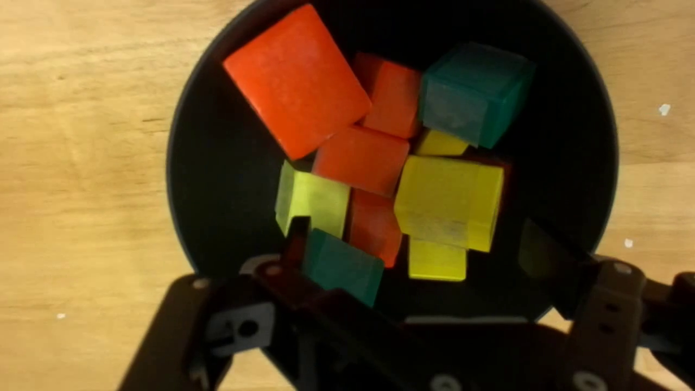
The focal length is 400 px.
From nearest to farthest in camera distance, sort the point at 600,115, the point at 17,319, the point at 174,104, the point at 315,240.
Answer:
the point at 600,115
the point at 315,240
the point at 174,104
the point at 17,319

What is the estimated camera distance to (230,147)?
0.597 feet

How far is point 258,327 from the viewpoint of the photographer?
115 millimetres

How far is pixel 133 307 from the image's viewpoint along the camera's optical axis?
10.17 inches

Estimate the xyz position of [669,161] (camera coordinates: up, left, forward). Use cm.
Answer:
(1.9, -17.1, 21.3)

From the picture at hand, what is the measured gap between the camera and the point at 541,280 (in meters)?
0.148

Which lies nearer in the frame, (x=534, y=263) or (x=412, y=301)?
(x=534, y=263)

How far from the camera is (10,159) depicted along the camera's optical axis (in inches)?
8.71

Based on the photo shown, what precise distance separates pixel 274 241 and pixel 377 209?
0.064 meters

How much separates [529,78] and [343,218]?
3.86 inches

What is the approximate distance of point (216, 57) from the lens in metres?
0.141

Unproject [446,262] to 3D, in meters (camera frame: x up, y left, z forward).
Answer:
(-0.031, -0.047, 0.191)

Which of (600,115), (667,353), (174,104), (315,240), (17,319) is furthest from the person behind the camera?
(17,319)

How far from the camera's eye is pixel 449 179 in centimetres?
16.8

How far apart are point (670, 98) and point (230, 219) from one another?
22.8cm

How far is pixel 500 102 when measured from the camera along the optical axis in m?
0.146

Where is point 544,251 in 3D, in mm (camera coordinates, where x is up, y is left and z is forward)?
(-20, -71, 145)

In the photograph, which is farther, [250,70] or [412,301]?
[412,301]

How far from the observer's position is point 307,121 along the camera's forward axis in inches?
6.27

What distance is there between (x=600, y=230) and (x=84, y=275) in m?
0.282

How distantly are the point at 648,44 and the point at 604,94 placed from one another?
8.7 centimetres

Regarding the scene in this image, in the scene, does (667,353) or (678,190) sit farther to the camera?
(678,190)

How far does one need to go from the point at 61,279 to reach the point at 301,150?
197mm
